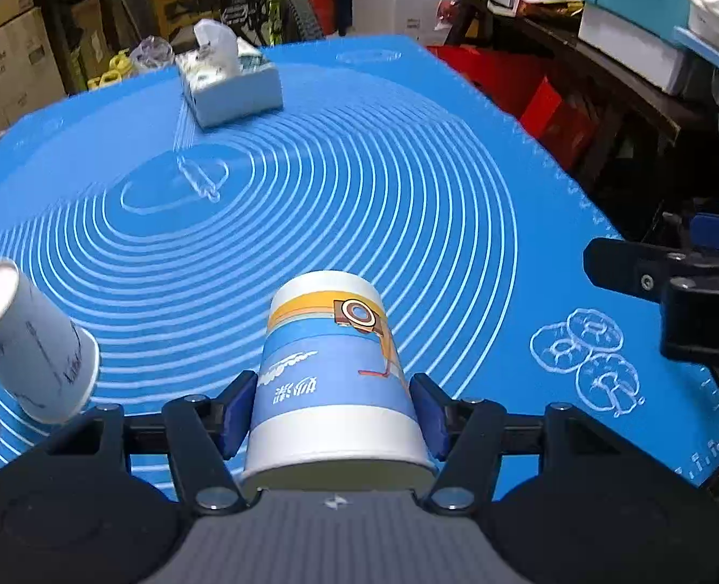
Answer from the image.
what is distance of the point at (522, 67) to the camera
Answer in a sentence.
The point at (522, 67) sits about 86.7 cm away.

Is the separation between the printed cup @ (336, 379) and the camera under 20 cm?
Yes

Depth of the tissue box @ (227, 89) from the viewer? Answer in a sentence.
The tissue box @ (227, 89) sits about 33.7 cm away.

the blue mat @ (390, 191) vs the point at (491, 134), which is further away
Answer in a sentence.
That's the point at (491, 134).

Is the point at (196, 217) less than 16 cm from the camera?
No

Let me know the depth of the point at (550, 102). Answer in a sentence.
The point at (550, 102) sits about 70.1 cm away.

I'd like the distance from the camera to the point at (404, 365). Tell me briefly.
Approximately 20.5 cm.

